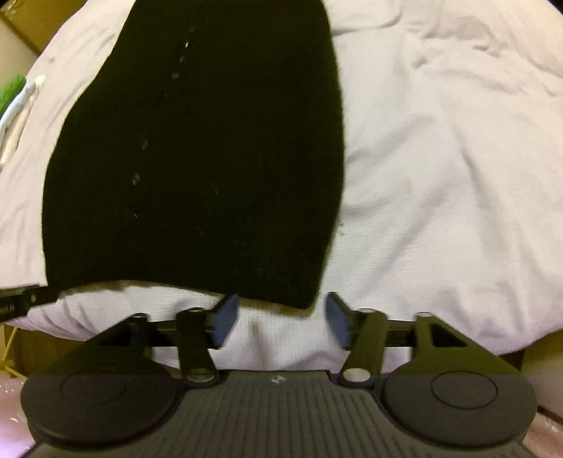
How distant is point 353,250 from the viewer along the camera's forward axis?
0.191 metres

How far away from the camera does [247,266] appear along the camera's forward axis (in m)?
0.188

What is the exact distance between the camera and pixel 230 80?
231 millimetres

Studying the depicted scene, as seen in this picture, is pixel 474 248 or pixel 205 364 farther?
pixel 474 248

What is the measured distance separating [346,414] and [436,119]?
26.1 cm

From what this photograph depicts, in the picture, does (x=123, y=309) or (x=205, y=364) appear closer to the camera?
(x=205, y=364)

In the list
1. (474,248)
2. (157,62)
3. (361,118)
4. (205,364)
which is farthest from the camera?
(157,62)

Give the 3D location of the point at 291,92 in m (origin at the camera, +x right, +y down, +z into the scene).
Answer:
(0.010, -0.137, 0.217)

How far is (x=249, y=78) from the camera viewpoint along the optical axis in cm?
22.9

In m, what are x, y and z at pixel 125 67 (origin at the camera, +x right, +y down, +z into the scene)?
(-0.228, -0.256, 0.275)

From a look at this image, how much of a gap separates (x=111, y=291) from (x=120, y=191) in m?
0.096

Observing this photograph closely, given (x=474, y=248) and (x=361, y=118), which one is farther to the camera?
(x=361, y=118)

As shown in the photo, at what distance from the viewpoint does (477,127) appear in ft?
0.647

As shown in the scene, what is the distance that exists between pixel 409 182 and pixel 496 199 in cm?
9.2

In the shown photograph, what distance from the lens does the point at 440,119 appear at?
20.4cm

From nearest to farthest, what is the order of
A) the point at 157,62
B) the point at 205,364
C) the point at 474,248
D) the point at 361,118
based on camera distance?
the point at 205,364
the point at 474,248
the point at 361,118
the point at 157,62

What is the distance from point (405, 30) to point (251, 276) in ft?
1.231

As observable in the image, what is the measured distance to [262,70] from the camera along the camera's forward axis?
9.01 inches

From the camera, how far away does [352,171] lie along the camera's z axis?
0.663ft

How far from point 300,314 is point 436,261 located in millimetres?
114

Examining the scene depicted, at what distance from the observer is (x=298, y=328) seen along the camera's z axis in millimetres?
187

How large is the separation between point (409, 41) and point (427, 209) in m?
0.242

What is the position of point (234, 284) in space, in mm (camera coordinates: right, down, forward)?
(-34, 31, 187)
